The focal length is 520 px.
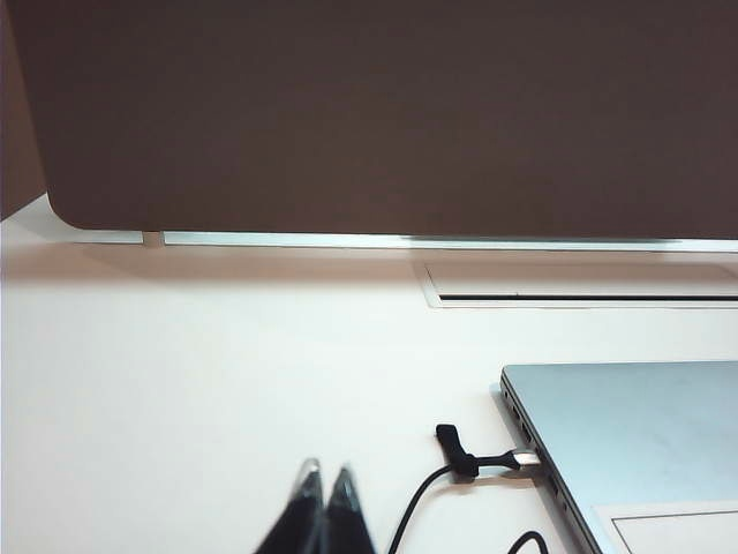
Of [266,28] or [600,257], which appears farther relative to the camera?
[600,257]

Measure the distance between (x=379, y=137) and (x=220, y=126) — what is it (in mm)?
170

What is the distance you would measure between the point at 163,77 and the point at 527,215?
1.418 ft

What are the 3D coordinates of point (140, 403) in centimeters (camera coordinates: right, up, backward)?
(-16.8, -8.8, -37.0)

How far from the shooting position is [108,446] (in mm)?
332

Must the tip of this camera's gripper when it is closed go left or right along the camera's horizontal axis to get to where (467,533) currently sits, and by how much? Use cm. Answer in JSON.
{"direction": "right", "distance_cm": 5.7}

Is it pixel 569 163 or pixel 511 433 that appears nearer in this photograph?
pixel 511 433

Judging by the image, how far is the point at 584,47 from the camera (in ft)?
1.795

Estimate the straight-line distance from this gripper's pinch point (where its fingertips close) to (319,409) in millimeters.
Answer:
287

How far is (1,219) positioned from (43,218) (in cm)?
5.1

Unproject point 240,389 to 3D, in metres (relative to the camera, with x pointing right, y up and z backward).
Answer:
(-0.103, -0.082, -0.390)

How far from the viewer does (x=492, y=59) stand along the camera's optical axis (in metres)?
0.545

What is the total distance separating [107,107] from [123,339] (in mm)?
252

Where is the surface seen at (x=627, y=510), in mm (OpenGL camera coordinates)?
(132, -123, -279)

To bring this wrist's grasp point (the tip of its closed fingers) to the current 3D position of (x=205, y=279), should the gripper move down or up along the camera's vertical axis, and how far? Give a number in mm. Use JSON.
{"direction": "up", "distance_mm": 36}

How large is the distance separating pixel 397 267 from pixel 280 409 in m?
0.276

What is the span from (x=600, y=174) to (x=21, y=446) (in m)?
0.612

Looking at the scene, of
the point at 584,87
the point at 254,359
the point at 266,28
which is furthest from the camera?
the point at 584,87

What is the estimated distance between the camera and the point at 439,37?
529 millimetres

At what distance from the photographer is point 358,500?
0.991ft

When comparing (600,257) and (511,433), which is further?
(600,257)

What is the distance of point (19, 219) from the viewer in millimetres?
692

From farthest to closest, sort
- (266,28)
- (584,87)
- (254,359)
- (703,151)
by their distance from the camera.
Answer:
(703,151) → (584,87) → (266,28) → (254,359)

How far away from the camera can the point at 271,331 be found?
46.6cm

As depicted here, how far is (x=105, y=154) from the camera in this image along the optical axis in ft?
1.838

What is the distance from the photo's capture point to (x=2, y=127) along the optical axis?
2.285 ft

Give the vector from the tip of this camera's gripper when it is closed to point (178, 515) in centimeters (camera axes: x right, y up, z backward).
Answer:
(-10.1, -9.2, -19.3)
